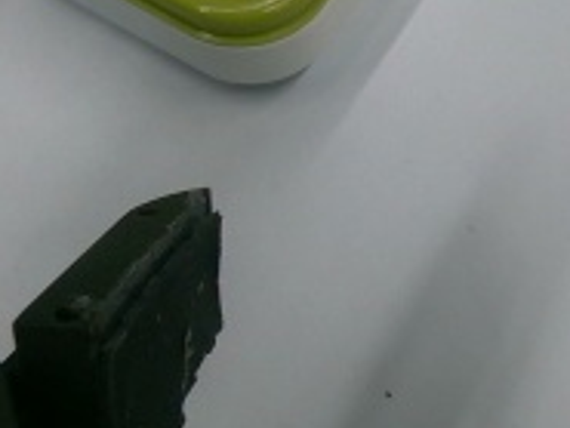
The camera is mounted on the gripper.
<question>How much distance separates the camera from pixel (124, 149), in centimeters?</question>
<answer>18.3 cm</answer>
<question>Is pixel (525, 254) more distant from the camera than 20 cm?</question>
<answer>no</answer>
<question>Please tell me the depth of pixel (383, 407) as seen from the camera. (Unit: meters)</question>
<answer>0.156 m</answer>
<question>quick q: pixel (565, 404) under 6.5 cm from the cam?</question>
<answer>no</answer>
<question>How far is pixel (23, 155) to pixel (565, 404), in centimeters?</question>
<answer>14.9 cm</answer>
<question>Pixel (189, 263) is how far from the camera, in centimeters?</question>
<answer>8.8 cm</answer>
